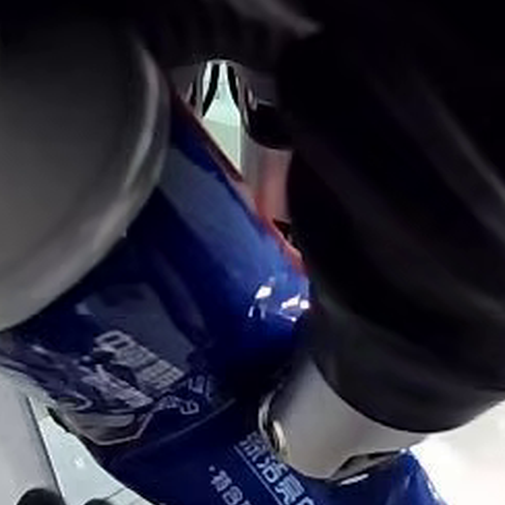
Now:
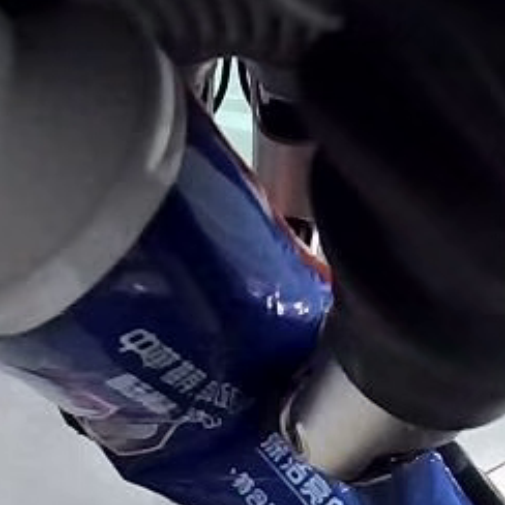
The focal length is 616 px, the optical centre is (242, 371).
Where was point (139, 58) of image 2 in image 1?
on the gripper
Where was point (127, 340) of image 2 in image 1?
on the gripper
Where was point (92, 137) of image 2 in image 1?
moved
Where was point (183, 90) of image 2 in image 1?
on the gripper
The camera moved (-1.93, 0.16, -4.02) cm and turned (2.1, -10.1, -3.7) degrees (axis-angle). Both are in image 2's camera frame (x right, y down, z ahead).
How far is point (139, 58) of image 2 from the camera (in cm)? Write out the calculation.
Match in image 1: it moves with the camera, so can't triangulate
Depth by eye ≈ 6.0 cm
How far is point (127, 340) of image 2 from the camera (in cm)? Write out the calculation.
Match in image 1: it moves with the camera, so can't triangulate
Depth by eye ≈ 7.9 cm
